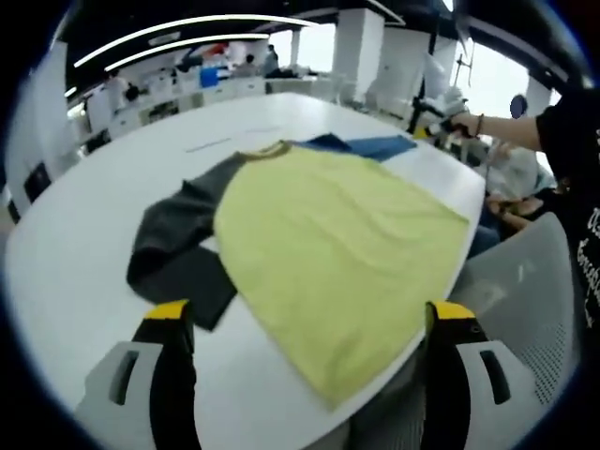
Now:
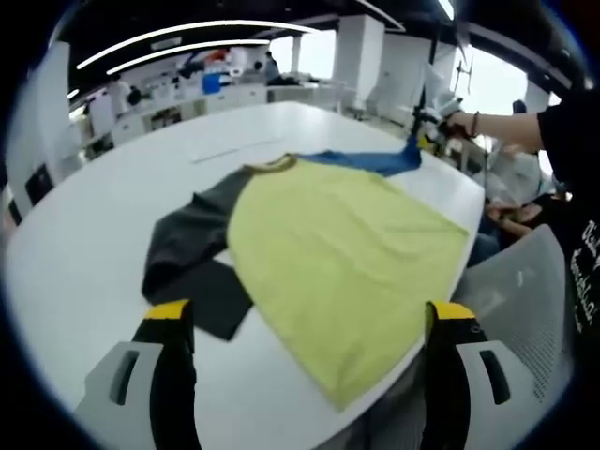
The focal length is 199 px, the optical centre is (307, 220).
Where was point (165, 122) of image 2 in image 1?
[162, 116]
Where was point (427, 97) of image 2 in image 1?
[428, 89]
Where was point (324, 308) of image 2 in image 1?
[315, 297]
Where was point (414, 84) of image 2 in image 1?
[414, 77]
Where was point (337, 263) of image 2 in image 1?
[331, 249]
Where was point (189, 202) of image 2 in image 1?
[179, 190]
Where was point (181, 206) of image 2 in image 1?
[171, 194]
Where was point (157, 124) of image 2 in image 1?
[155, 118]
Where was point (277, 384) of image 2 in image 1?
[262, 379]
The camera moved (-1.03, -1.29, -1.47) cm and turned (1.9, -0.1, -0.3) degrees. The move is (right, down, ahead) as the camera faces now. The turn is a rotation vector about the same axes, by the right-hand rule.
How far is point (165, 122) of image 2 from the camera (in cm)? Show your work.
Match in image 1: (162, 116)
Lens distortion: too large to triangulate
Depth ~ 326.5 cm
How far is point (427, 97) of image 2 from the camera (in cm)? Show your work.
Match in image 1: (428, 89)
Lens distortion: too large to triangulate
Depth ~ 69.3 cm
